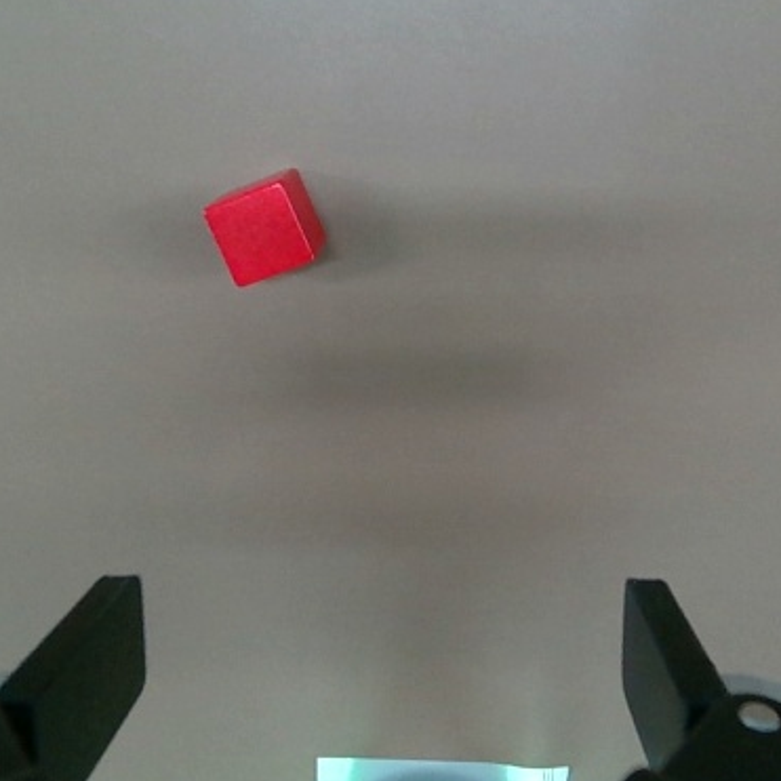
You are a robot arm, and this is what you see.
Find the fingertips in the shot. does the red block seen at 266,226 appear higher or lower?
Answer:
Higher
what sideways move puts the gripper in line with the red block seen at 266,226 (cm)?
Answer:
8.5 cm to the left
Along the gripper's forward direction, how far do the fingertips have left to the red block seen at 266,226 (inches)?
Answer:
Around 11.5 in
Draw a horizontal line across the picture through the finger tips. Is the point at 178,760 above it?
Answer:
No
